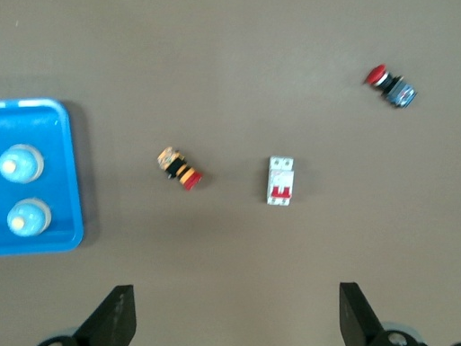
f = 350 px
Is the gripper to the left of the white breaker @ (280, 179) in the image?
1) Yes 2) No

1) Yes

